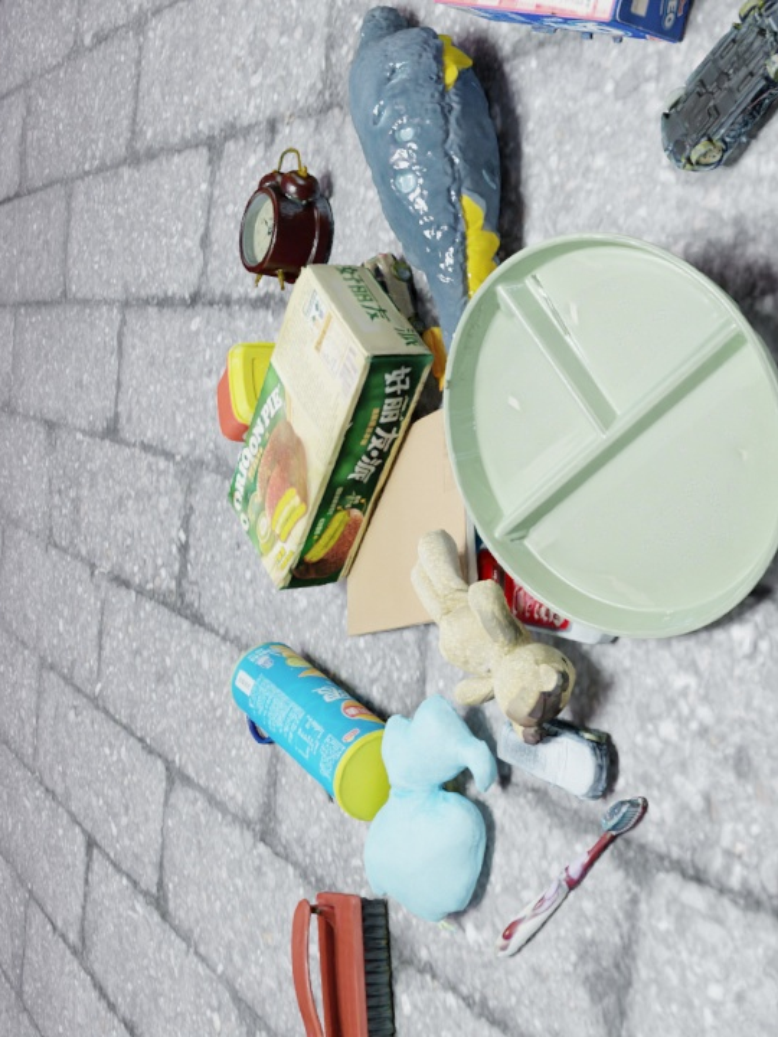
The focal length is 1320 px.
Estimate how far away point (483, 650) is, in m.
0.805
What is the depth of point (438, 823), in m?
0.905
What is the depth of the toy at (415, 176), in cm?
93.5
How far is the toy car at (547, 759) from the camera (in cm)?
82.6
